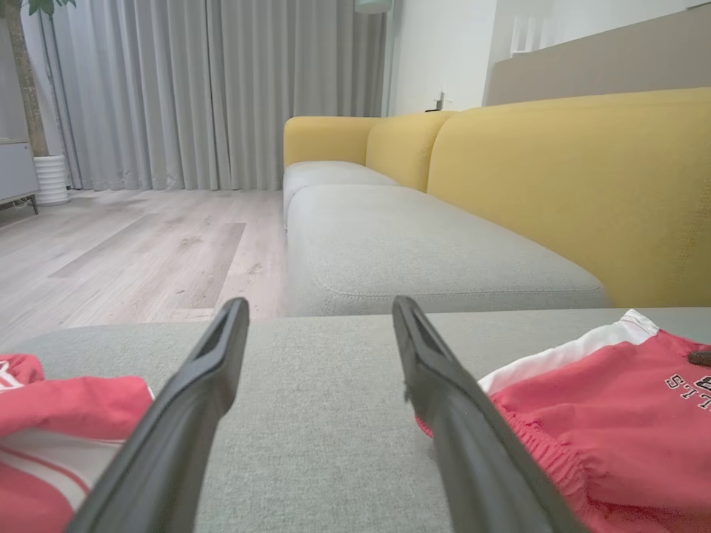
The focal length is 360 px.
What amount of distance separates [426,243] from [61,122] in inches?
151.92

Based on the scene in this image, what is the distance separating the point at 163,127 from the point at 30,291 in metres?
2.526

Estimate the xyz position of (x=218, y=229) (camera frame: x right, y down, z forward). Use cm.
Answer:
(-83.5, -22.4, 214.1)

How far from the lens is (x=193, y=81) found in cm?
320.0

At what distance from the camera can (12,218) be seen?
7.195 ft

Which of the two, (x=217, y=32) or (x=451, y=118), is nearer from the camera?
(x=451, y=118)

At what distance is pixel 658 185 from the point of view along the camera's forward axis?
2.171 feet

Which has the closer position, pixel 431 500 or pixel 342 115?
pixel 431 500

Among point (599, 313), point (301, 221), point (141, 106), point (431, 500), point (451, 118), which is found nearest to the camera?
point (431, 500)

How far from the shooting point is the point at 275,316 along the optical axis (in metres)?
1.181

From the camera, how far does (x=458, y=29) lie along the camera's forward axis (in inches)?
80.64

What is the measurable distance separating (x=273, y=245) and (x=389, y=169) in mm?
814

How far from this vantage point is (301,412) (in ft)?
0.853

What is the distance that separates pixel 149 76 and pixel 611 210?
3.698 metres

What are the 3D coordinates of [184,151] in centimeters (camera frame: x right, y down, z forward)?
(-163.7, -111.0, 336.1)

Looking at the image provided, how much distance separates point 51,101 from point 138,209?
5.269 ft

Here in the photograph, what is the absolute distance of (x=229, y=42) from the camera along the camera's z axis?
10.409ft

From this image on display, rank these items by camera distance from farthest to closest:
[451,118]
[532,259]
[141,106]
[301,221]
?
1. [141,106]
2. [451,118]
3. [301,221]
4. [532,259]

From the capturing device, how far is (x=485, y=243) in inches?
30.73

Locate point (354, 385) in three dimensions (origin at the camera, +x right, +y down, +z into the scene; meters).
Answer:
(-0.001, 0.098, 0.293)

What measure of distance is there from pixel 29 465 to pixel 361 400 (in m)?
0.204

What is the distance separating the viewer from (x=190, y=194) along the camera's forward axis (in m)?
3.220

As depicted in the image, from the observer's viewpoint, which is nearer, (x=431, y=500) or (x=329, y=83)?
(x=431, y=500)
